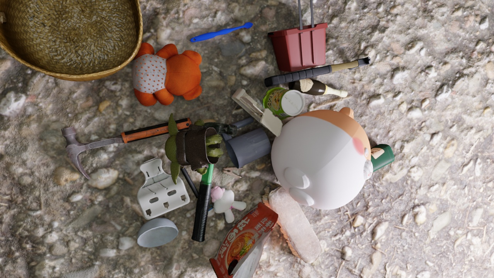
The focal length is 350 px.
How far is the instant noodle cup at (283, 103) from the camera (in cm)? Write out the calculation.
Edge pixels: (262, 103), (305, 103)
Real size across the line of sight ≈ 11.9 cm
Apparent size = 305 - 262 = 43 px
Depth = focal length · real size / apparent size = 350 · 11.9 / 43 = 96.9 cm
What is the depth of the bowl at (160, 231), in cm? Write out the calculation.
Edge pixels: (137, 241), (177, 228)
Real size across the line of sight ≈ 11.1 cm
Apparent size = √((177 - 137)² + (241 - 228)²) = 42 px
Depth = focal length · real size / apparent size = 350 · 11.1 / 42 = 92.5 cm
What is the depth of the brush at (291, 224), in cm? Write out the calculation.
Edge pixels: (267, 185), (312, 263)
Real size across the line of sight ≈ 26.5 cm
Apparent size = √((312 - 267)² + (263 - 185)²) = 90 px
Depth = focal length · real size / apparent size = 350 · 26.5 / 90 = 103.1 cm
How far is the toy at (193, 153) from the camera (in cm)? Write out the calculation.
Edge pixels: (172, 114), (172, 180)
Real size across the line of sight ≈ 16.8 cm
Apparent size = 180 - 114 = 66 px
Depth = focal length · real size / apparent size = 350 · 16.8 / 66 = 89.1 cm
